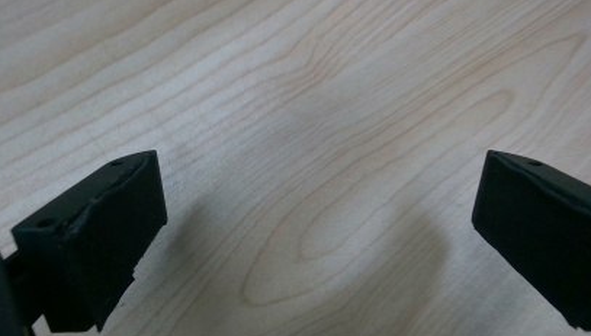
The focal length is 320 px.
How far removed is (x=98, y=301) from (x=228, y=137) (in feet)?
0.215

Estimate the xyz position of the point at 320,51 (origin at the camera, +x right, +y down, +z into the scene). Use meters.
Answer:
(0.010, -0.047, 0.127)

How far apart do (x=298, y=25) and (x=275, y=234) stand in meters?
0.086

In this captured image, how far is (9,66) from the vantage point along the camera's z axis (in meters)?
0.118

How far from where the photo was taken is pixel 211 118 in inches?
4.53

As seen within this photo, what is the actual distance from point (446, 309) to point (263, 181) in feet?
0.234

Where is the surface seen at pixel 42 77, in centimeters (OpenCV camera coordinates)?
(-9.4, -3.4, 11.7)

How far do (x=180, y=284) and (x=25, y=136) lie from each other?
0.251ft

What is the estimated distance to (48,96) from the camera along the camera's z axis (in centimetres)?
11.5

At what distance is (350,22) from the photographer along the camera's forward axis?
5.20 inches

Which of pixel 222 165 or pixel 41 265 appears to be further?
pixel 222 165

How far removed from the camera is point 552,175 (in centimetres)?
7.0

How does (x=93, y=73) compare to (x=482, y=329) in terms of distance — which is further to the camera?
(x=93, y=73)

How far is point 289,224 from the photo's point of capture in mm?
104

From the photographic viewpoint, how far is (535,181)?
2.73 inches

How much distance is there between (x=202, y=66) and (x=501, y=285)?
0.130 metres

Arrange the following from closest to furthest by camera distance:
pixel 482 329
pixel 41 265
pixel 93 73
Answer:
pixel 41 265
pixel 482 329
pixel 93 73

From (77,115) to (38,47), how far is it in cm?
3.6

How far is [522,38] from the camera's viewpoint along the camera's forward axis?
13.4 centimetres

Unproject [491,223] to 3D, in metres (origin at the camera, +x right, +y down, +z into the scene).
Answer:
(0.052, 0.015, 0.082)

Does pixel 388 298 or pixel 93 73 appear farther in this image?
pixel 93 73

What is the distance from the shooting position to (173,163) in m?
0.109

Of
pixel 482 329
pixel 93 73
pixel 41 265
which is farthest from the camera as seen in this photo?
pixel 93 73
